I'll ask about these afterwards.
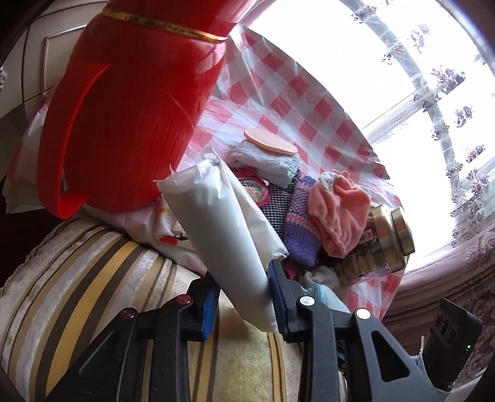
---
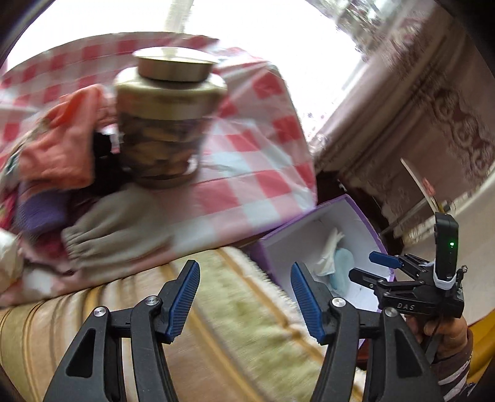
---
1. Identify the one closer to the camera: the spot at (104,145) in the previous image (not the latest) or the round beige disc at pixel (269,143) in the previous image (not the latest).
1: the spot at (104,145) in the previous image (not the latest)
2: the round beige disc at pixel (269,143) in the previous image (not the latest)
1
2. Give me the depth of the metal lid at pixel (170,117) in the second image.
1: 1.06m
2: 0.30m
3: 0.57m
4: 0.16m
4
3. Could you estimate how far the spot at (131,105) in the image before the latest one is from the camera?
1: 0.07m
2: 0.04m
1
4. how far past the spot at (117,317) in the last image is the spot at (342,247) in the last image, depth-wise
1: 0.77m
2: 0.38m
2
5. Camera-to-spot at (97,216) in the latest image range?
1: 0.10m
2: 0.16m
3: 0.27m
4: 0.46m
2
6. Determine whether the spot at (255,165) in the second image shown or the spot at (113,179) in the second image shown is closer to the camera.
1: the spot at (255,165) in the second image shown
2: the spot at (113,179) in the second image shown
2
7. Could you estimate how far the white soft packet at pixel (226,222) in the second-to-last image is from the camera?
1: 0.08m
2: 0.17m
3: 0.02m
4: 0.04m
1
